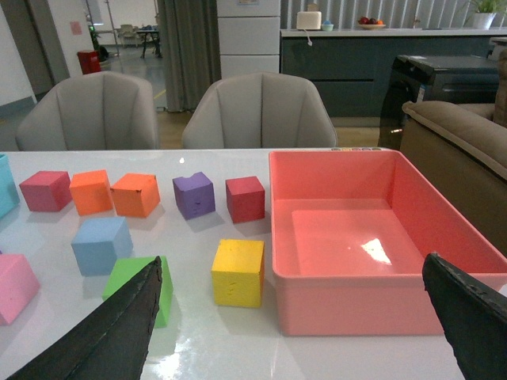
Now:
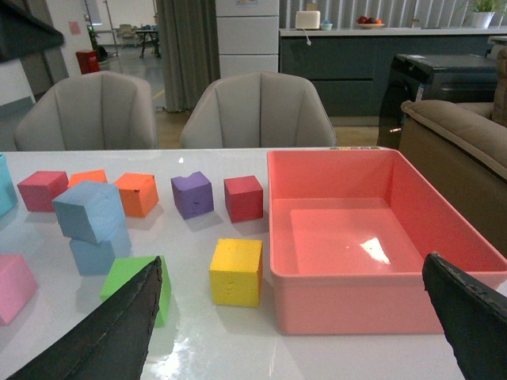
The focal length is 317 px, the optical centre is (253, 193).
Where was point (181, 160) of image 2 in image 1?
[182, 160]
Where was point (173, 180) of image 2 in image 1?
[174, 180]
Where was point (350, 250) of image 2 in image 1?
[352, 251]
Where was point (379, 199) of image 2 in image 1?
[381, 200]
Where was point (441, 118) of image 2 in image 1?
[442, 119]
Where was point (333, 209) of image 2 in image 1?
[335, 210]
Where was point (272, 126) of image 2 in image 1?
[273, 126]
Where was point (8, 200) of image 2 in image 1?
[10, 200]
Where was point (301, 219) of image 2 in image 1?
[302, 220]
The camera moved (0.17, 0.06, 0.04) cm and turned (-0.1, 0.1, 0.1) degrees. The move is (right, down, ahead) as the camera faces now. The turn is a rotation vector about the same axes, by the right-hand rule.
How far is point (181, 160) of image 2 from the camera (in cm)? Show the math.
In image 1: (182, 160)
Lens distortion: small
Without the rotation = (182, 160) rotated by (0.1, -0.1, -0.1) degrees = (181, 160)
Shift in x = 181 − 181 = 0 px, too small to triangulate
Estimated depth ≈ 82.3 cm
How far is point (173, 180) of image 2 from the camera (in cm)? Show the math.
In image 1: (174, 180)
Lens distortion: small
Without the rotation = (174, 180) rotated by (0.1, -0.1, -0.1) degrees = (173, 180)
Shift in x = 173 − 173 = 0 px, too small to triangulate
Estimated depth ≈ 58.7 cm
